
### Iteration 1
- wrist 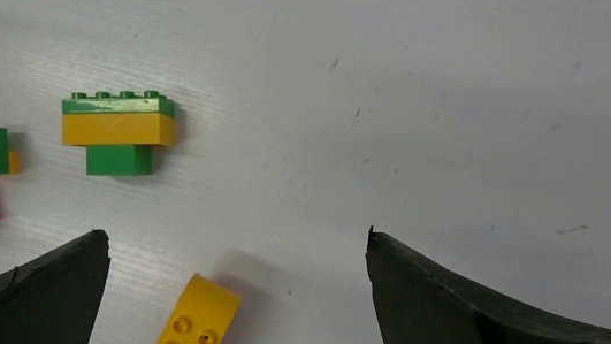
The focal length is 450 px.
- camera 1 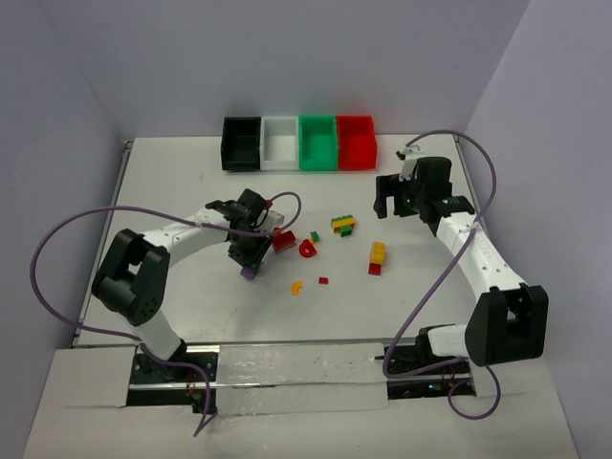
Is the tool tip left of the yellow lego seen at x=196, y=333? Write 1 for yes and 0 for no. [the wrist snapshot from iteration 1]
0

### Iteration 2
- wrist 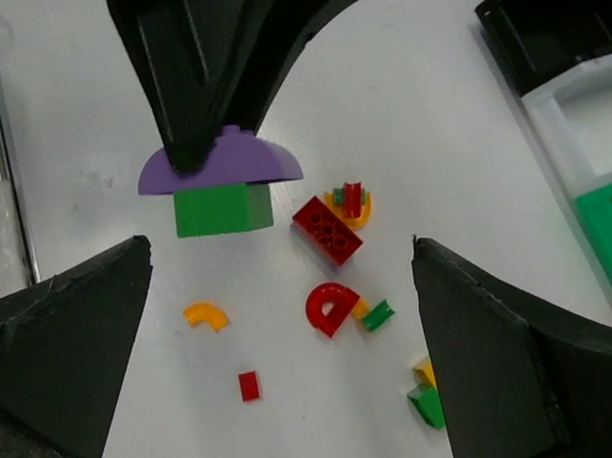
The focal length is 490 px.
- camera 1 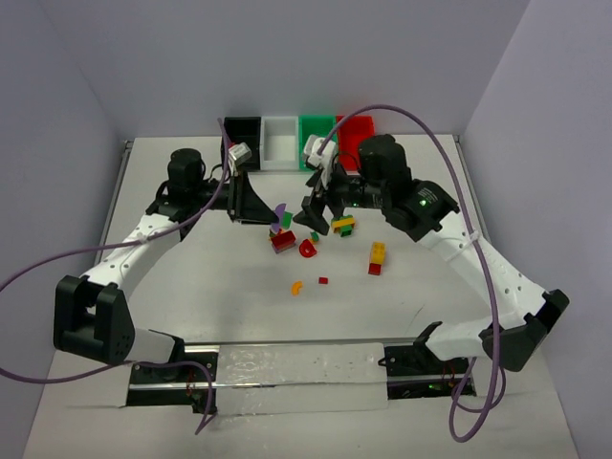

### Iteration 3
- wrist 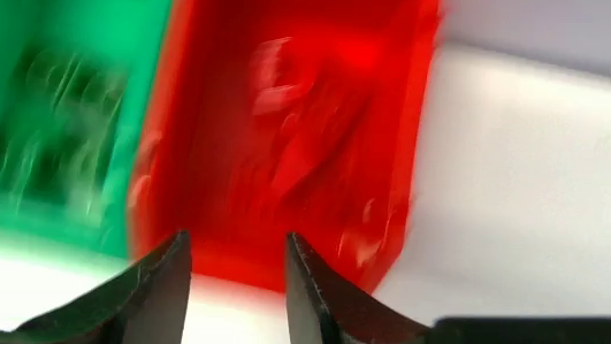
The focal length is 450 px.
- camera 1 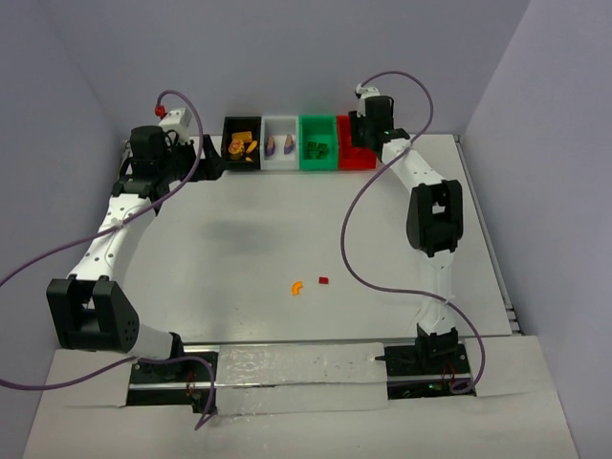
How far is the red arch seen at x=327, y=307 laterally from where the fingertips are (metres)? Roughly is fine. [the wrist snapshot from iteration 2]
Roughly 0.03 metres to the right for the red arch seen at x=327, y=307.
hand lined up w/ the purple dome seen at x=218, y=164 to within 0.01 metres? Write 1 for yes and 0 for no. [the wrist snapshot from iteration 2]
0
